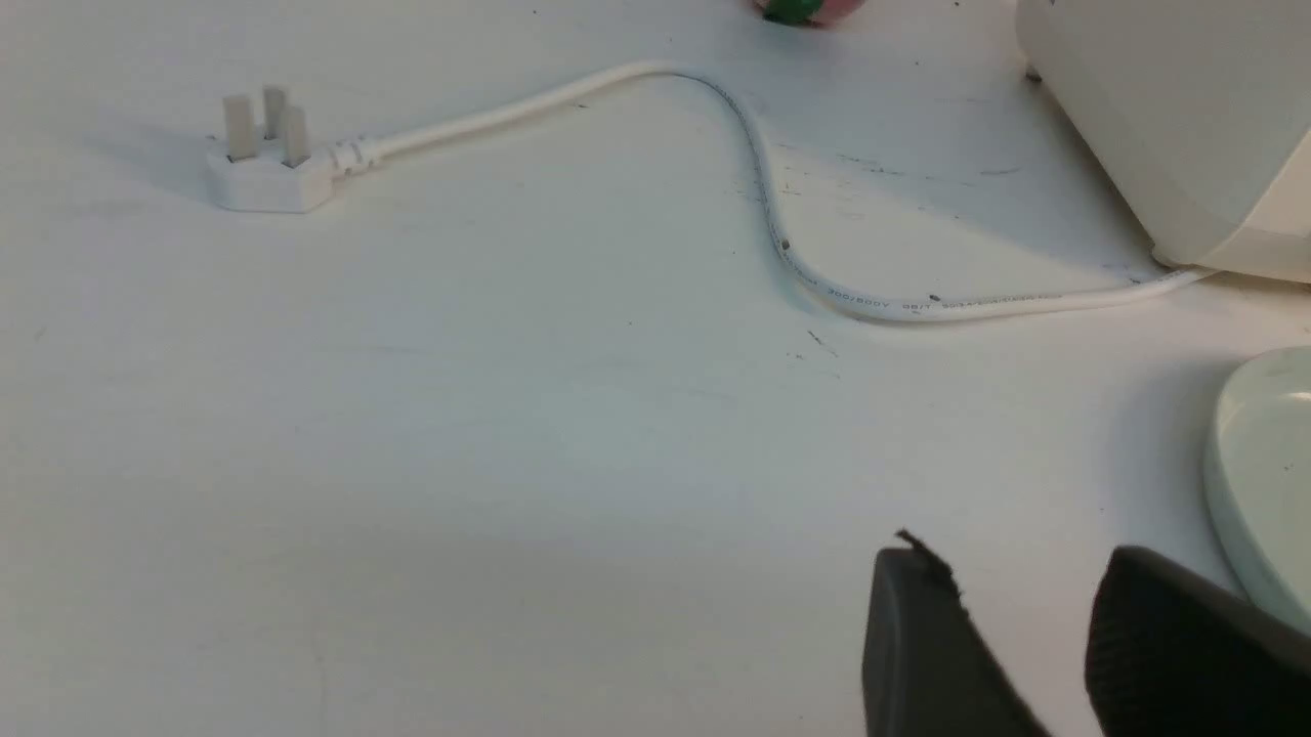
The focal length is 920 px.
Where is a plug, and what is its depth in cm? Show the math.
Pixel: (270, 177)
Edges: (289, 212), (295, 106)
Apparent size = sqrt((295 - 289)^2 + (212 - 106)^2) = 106 px
Actual size ≈ 3.3 cm
Distance from the camera = focal length * actual size / apparent size = 920 * 3.3 / 106 = 28.6 cm
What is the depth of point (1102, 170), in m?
0.473
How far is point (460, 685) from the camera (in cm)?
20.2
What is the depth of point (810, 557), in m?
0.252
